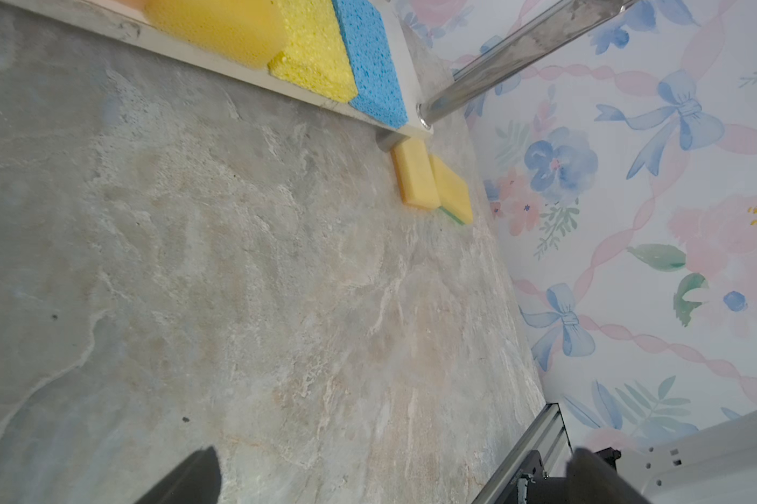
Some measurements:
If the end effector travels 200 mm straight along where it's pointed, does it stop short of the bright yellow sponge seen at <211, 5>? No
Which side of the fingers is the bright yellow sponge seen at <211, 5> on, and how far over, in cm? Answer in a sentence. The left/right displacement of the bright yellow sponge seen at <211, 5> relative to the tool tip is 8.8 cm left.
